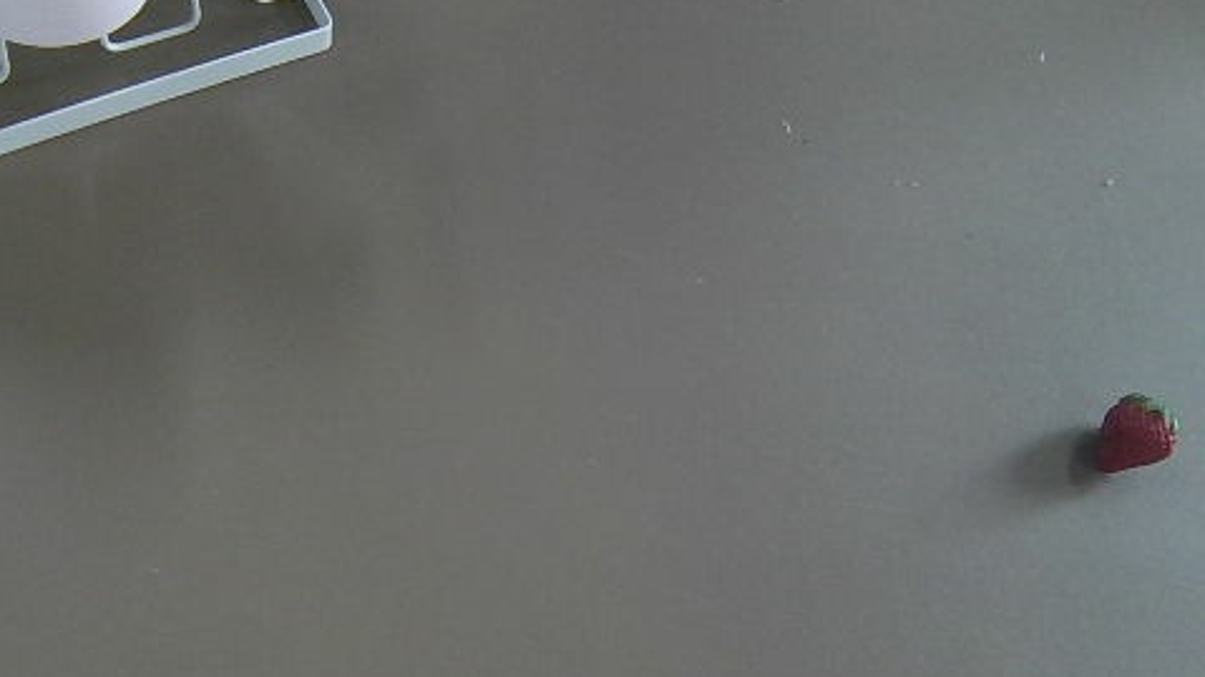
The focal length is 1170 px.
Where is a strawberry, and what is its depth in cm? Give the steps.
Pixel: (1138, 431)
Edges: (1137, 393), (1137, 466)
Apparent span = 466 - 393 = 73 px
Actual span ~ 3.3 cm
Depth = focal length * actual span / apparent span = 1170 * 3.3 / 73 = 52.9 cm
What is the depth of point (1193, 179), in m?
0.617
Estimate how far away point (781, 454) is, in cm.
52.1
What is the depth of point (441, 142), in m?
0.548
